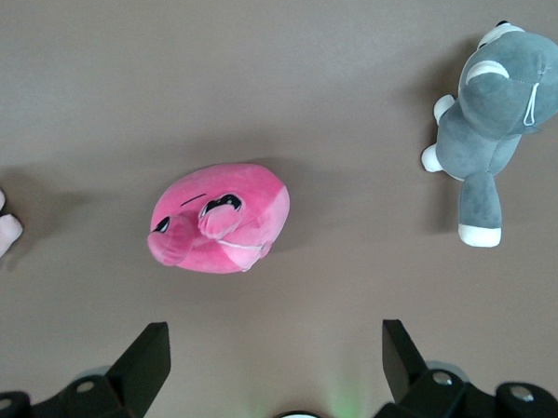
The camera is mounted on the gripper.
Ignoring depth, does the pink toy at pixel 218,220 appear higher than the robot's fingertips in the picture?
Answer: Yes.
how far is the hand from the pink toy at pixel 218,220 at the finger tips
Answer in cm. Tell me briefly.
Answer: That's about 21.9 centimetres.
